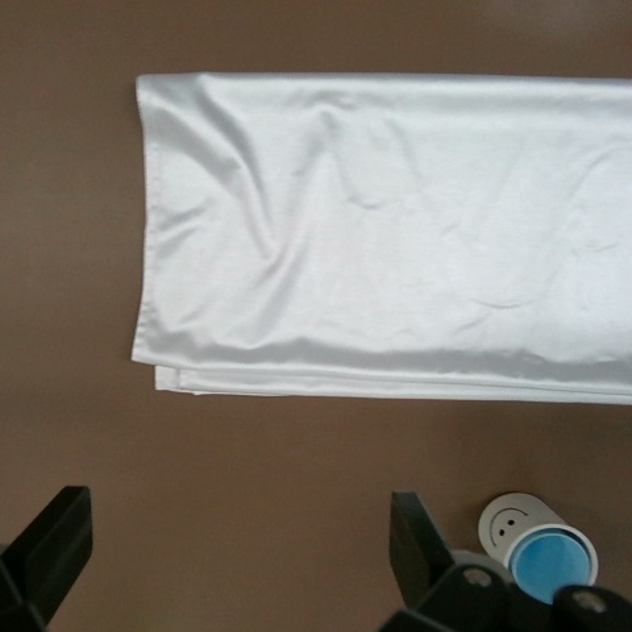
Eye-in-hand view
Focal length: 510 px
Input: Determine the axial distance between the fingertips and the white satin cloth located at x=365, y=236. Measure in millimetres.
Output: Still 414 millimetres.
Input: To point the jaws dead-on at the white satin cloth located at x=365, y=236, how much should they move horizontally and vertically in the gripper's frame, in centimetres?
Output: It's 11.1 centimetres right and 12.1 centimetres up in the gripper's frame.
